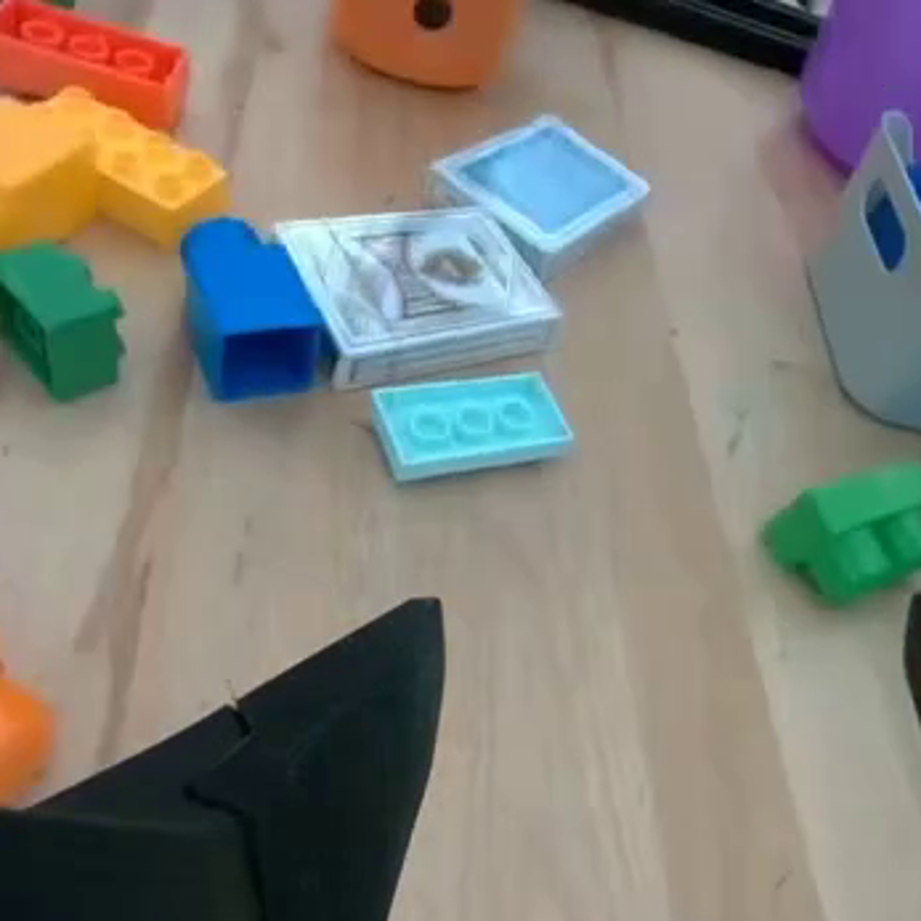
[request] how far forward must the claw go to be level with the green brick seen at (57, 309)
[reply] roughly 140 mm
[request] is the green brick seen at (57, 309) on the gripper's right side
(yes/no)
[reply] no
